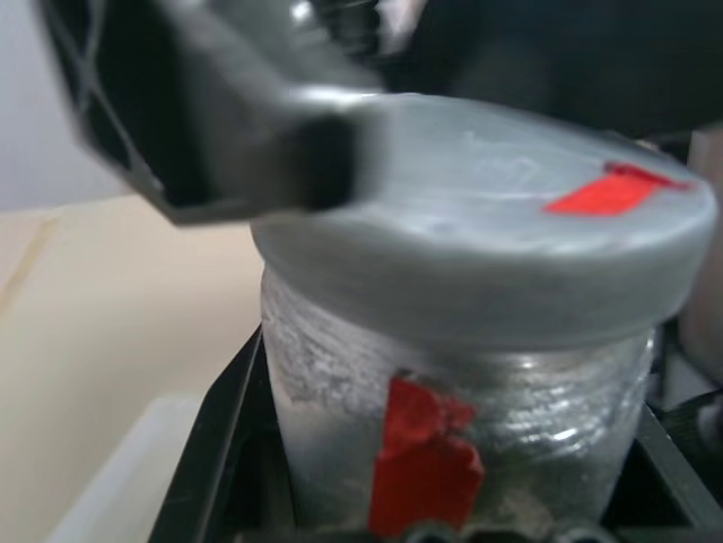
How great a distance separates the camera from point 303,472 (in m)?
0.06

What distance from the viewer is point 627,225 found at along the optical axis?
6.0cm

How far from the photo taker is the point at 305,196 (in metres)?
0.06

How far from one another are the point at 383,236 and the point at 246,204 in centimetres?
2.0

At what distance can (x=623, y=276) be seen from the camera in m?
0.06

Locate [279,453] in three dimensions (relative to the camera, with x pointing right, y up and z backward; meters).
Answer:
(-0.012, -0.025, -0.062)

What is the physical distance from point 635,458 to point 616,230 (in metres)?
0.03

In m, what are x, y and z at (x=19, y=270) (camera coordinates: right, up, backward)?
(-0.365, 0.003, -0.462)

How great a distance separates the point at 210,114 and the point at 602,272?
5.5 cm

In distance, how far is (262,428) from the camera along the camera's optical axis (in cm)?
6.2

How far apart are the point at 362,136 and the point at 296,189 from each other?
0.047 feet

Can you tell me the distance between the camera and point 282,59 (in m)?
0.08

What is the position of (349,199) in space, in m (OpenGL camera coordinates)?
(-0.002, 0.010, -0.062)

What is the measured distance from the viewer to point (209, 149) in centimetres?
6.0

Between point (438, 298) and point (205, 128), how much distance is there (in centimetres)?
3.8

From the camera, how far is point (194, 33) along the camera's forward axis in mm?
55

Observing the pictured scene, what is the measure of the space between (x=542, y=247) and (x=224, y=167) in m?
0.04

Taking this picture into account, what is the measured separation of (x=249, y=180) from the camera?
0.200 ft
